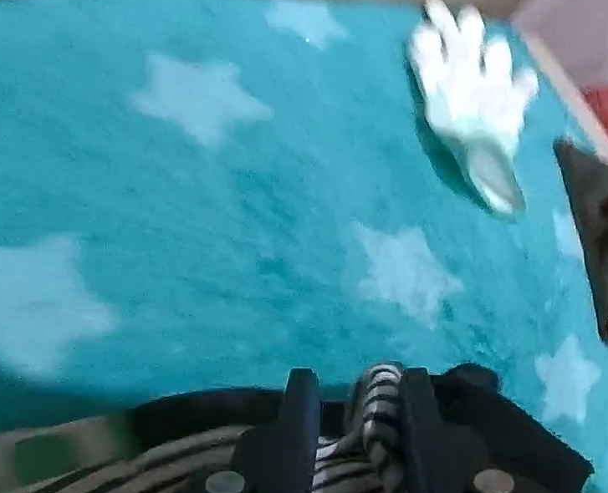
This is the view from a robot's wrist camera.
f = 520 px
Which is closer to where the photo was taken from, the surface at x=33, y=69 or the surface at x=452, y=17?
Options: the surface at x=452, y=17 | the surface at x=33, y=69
the surface at x=33, y=69
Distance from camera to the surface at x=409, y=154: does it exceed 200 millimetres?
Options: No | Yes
Yes
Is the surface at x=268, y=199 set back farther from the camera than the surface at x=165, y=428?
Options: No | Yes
Yes
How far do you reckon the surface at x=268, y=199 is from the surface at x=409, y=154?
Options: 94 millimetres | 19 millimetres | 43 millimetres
94 millimetres
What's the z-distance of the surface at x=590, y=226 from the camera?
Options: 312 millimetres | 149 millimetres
312 millimetres
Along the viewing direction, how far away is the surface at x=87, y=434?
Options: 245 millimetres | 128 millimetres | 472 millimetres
128 millimetres
